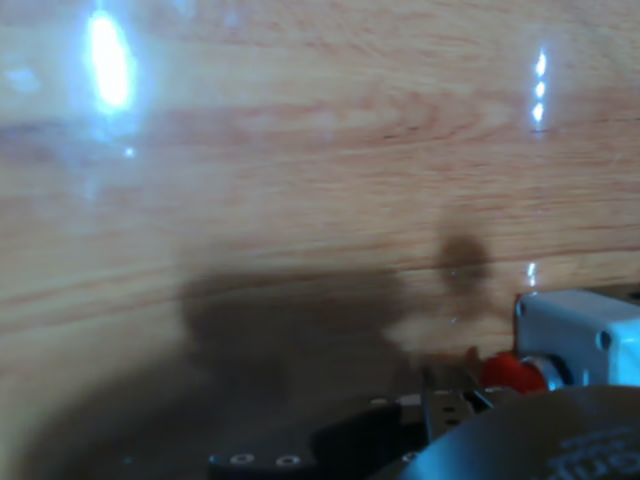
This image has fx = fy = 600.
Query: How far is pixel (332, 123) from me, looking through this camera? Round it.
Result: ~26 centimetres.
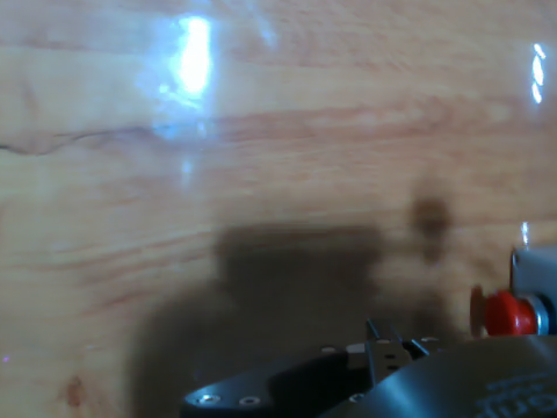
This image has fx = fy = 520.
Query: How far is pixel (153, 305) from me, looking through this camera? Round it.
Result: ~31 centimetres.
